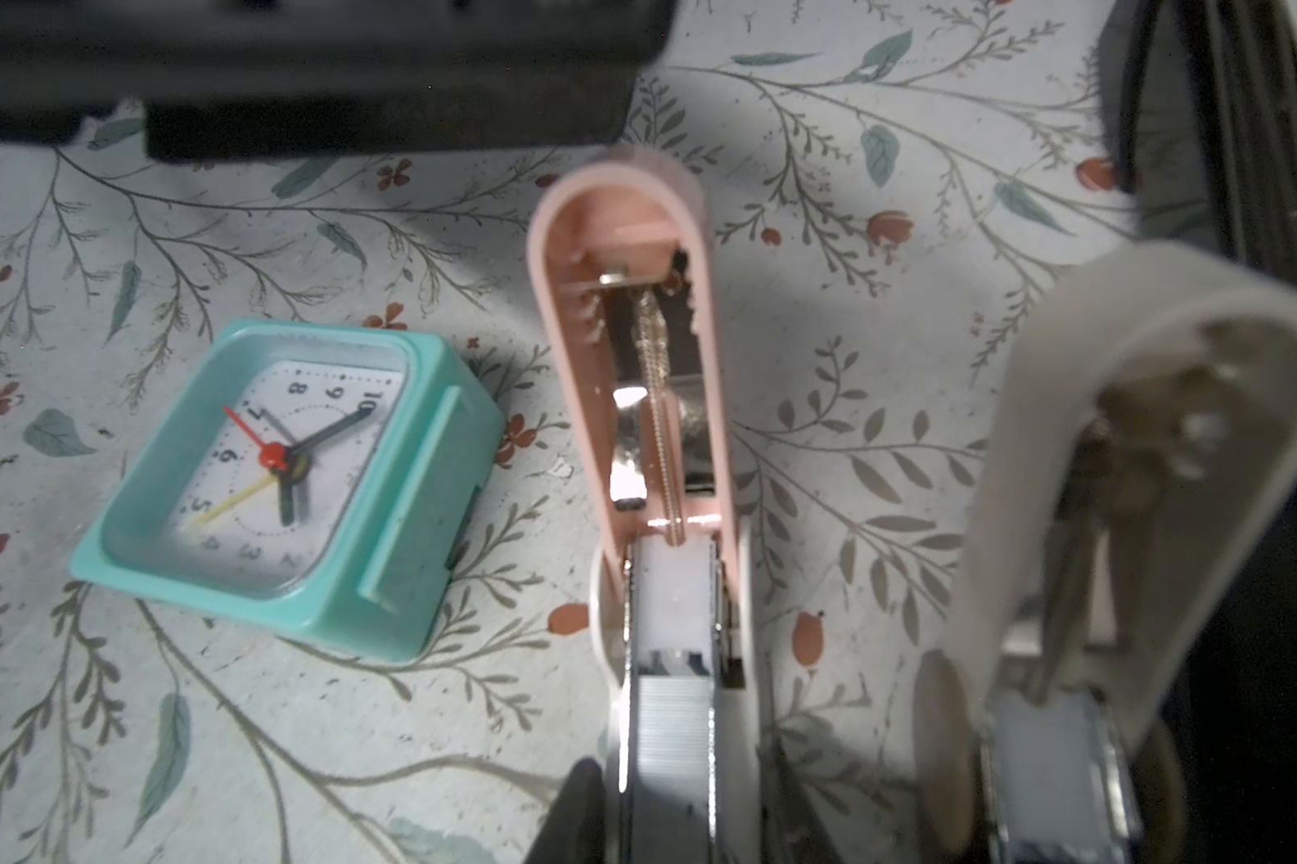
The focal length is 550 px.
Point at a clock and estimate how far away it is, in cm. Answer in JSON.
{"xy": [285, 513], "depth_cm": 10.7}
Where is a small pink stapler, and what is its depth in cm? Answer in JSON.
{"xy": [619, 233], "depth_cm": 6.7}
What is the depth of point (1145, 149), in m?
0.126
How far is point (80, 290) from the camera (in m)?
0.191
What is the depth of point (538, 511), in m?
0.128
